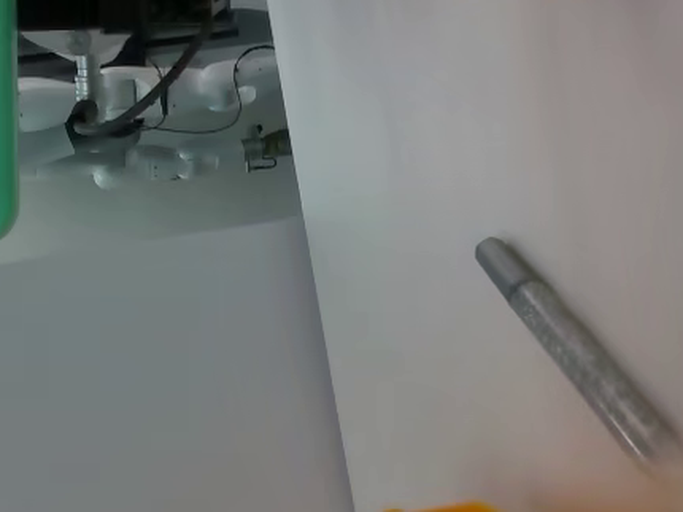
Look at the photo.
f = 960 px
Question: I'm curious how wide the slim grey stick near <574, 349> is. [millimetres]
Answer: 16 mm.

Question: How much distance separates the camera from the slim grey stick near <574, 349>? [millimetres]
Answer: 325 mm.

